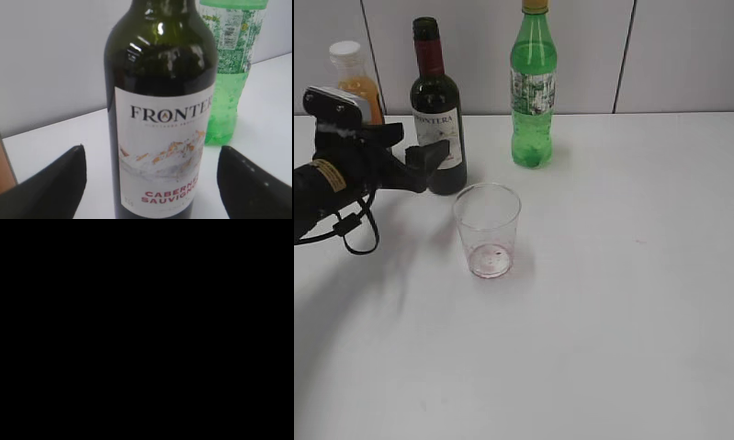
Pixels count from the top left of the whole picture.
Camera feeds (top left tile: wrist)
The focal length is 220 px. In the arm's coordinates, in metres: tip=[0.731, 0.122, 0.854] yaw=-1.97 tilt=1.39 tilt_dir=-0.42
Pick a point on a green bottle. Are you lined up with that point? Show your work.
Green bottle: at (228, 77)
Spot straight below the gripper: (151, 163)
Offset right in the picture ~ 0.075 m
Offset up in the picture ~ 0.113 m
Picture right, in the arm's axes = (cos(yaw), sin(yaw)) = (cos(-1.97), sin(-1.97)) = (-0.389, -0.921)
Picture up, in the arm's axes = (-sin(yaw), cos(yaw)) = (0.921, -0.389)
Move = offset right * picture right + offset up * picture up = 0.075 * (-0.389, -0.921) + 0.113 * (0.921, -0.389) = (0.075, -0.113) m
Goal = tip + move = (0.731, 0.122) + (0.075, -0.113) = (0.806, 0.009) m
Length of the move = sqrt(0.075**2 + (-0.113)**2) = 0.136 m
Lined up (within 0.02 m)? 0.136 >= 0.02, so no
